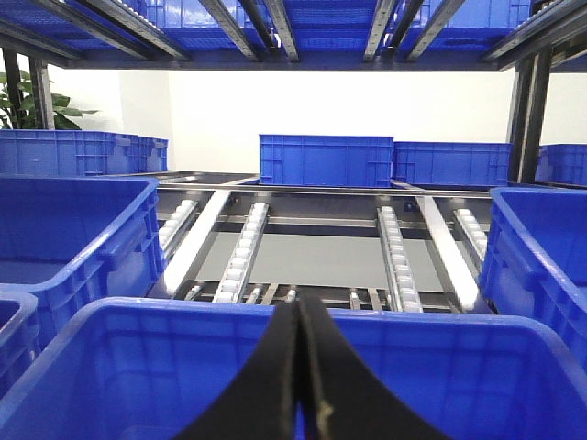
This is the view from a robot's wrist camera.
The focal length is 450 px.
What's the sideways correction so the jaws line up with the blue box at (19, 320)? Answer in centimeters.
Answer: left: 25.2
How far should the end effector advance along its axis to be level with the blue box at (19, 320)? Answer in centimeters.
Answer: 25.4
